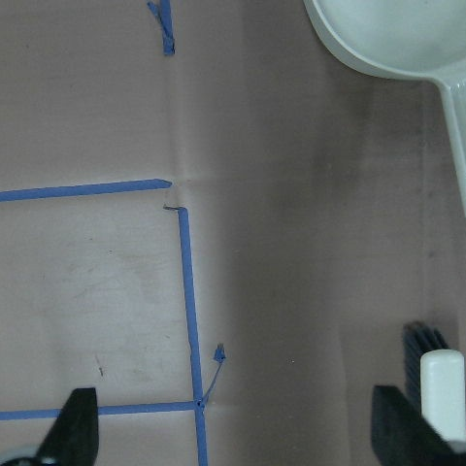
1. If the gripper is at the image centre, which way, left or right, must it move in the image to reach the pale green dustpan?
right
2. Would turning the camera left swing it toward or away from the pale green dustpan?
away from
